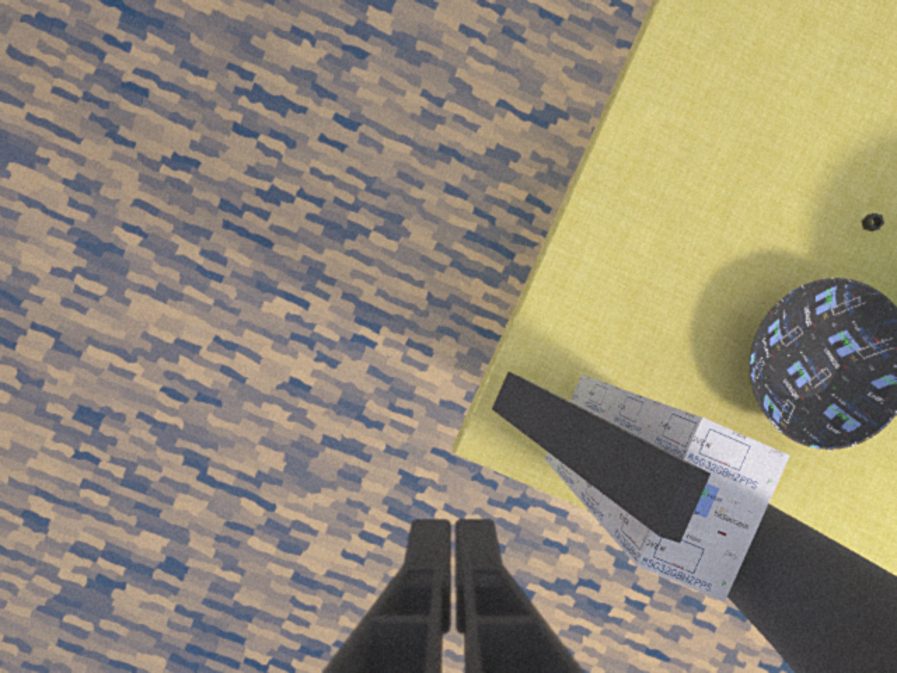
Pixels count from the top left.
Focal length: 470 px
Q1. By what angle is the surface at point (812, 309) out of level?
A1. around 35 deg

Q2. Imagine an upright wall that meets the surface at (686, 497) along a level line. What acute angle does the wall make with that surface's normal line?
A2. around 15 deg

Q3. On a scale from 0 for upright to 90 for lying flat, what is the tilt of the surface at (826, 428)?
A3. around 48 deg

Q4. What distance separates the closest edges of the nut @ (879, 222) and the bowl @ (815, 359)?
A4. around 7.7 cm

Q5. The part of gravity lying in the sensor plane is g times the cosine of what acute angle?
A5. around 86 deg

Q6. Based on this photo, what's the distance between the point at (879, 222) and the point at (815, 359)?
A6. around 15.6 cm

